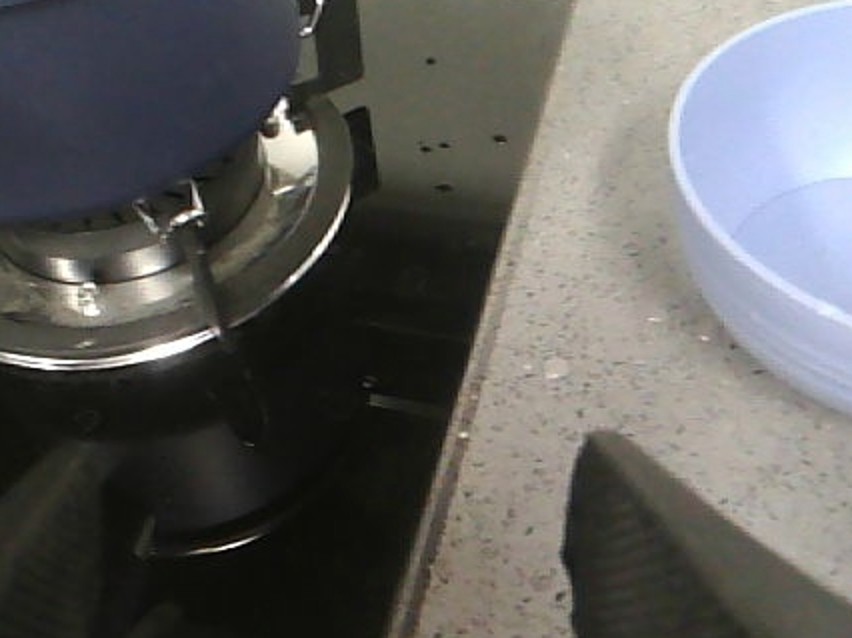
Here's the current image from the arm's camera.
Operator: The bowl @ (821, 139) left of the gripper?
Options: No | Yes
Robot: No
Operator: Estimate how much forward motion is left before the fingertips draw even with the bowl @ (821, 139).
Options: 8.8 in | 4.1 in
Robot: 8.8 in
